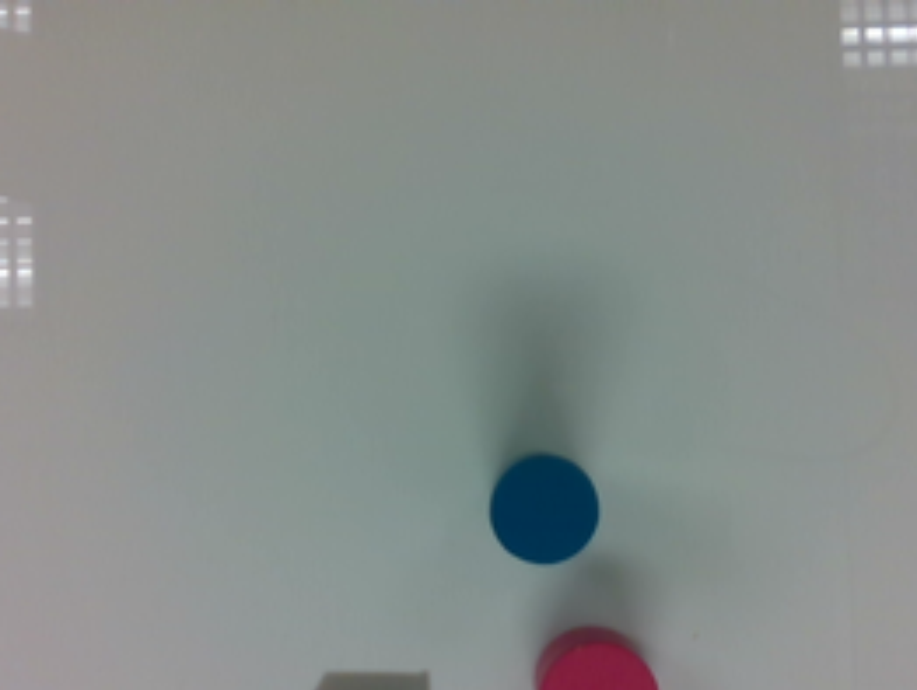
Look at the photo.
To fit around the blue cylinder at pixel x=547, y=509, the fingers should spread 28 millimeters.
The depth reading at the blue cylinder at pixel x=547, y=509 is 281 millimeters.
